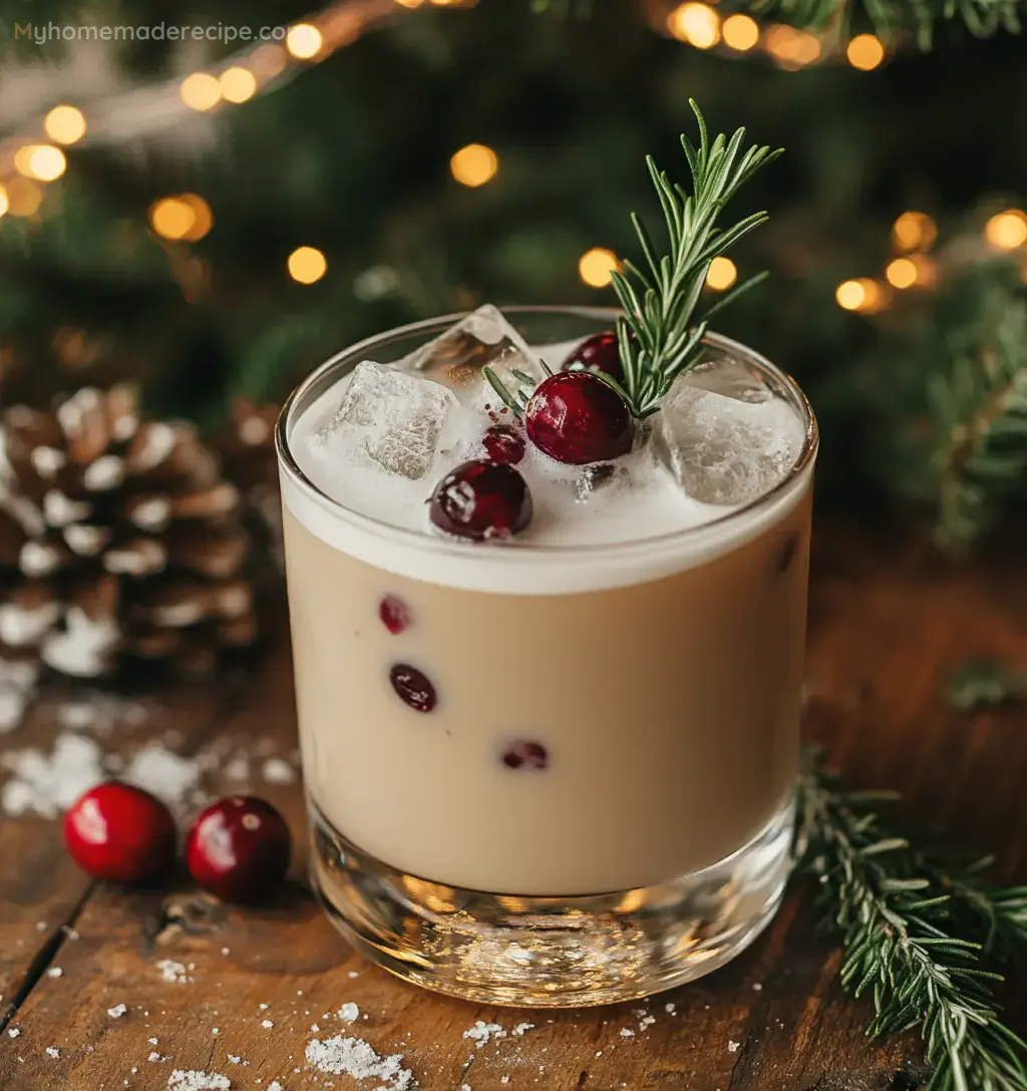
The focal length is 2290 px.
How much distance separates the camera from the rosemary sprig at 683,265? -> 0.356m
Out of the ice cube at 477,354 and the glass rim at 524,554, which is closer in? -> the glass rim
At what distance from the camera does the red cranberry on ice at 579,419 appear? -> 0.342m
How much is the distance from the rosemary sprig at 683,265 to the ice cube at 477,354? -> 0.042m
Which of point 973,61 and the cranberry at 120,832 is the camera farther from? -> point 973,61
